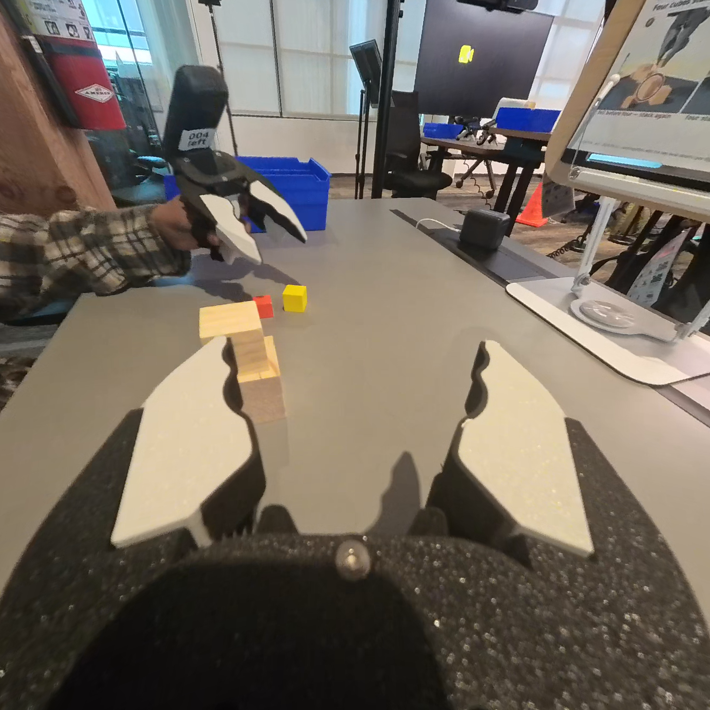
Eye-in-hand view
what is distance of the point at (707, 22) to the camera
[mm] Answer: 261 mm
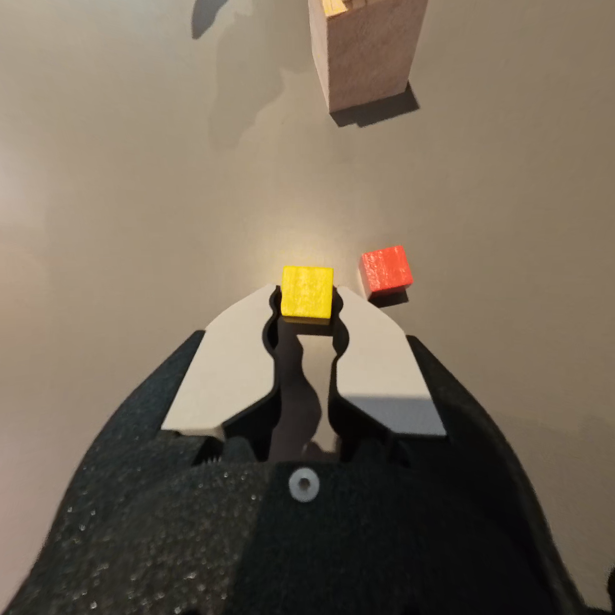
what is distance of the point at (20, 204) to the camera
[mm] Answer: 184 mm
